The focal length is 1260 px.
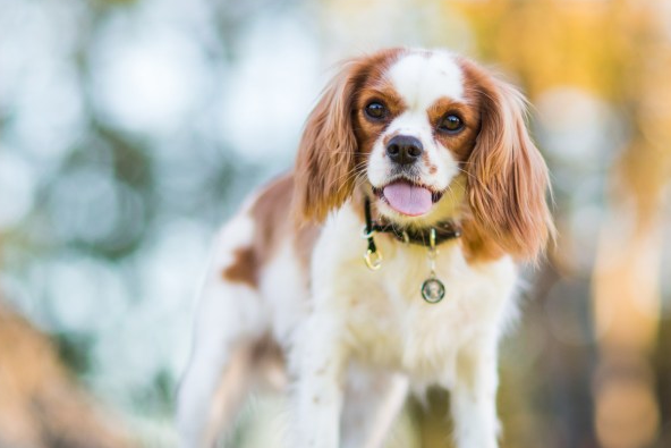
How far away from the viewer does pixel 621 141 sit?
672 inches

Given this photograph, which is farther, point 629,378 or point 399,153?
point 629,378

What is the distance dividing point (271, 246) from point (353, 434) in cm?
77

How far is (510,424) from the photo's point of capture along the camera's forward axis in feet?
44.1

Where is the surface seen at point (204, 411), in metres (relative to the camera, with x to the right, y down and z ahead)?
(-0.49, 0.70, 4.69)

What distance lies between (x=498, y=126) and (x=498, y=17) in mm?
12945

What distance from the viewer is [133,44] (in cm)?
1597

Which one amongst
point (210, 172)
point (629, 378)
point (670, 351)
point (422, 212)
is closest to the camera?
point (422, 212)

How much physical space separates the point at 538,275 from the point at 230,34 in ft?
15.3

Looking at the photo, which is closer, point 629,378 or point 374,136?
point 374,136

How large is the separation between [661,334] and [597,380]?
23.8ft

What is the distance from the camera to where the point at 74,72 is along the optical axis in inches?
604

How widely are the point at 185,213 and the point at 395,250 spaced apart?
10.9m

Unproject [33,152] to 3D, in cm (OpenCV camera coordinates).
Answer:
(-351, -83, 1457)

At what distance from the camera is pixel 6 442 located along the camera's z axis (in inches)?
273

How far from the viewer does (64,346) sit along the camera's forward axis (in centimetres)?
1258

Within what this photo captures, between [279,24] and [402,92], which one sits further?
[279,24]

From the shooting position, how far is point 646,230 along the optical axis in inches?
667

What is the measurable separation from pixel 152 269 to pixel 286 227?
9506mm

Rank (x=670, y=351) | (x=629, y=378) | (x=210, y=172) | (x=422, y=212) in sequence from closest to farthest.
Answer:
(x=422, y=212), (x=210, y=172), (x=629, y=378), (x=670, y=351)

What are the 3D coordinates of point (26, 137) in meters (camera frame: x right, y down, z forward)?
(-3.57, -1.00, 14.51)

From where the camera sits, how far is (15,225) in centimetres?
1468

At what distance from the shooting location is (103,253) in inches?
552
